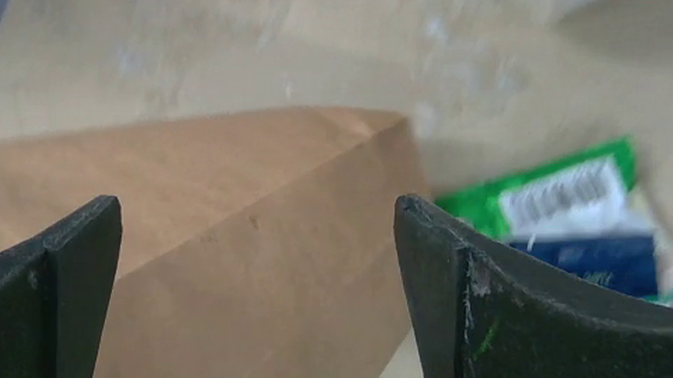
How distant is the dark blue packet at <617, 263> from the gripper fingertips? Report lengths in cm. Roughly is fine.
31
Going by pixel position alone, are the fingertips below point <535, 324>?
no
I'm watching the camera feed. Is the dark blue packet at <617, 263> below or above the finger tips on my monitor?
below
